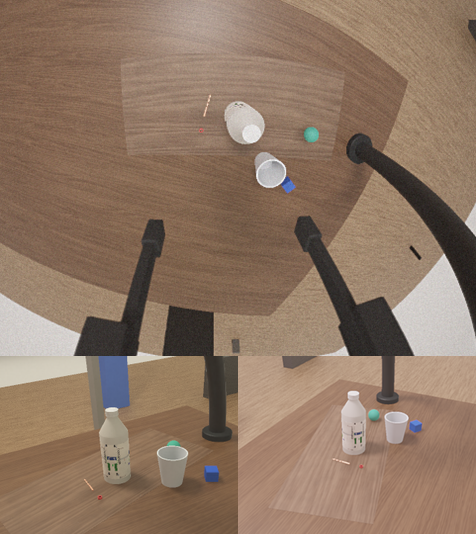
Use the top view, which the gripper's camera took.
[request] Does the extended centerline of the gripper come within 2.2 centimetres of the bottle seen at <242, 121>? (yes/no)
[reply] no
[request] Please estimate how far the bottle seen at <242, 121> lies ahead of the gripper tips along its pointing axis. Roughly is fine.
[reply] roughly 27 centimetres
